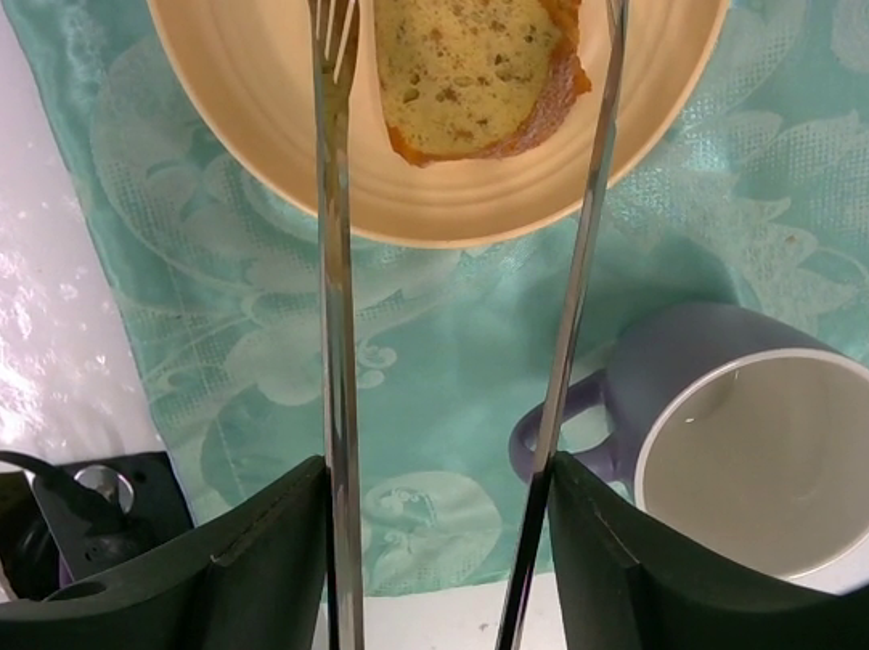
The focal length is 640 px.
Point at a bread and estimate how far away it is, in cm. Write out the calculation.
Pixel: (482, 76)
Edge pixels: (379, 82), (583, 71)
Size in pixels = sqrt((583 - 379)^2 + (82 - 71)^2) = 204 px
Real size ≈ 7.4 cm
Distance from the camera = focal length * real size / size in pixels = 640 * 7.4 / 204 = 23.2 cm
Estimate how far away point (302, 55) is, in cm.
23.5
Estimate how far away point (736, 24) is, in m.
0.232
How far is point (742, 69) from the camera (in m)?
0.238
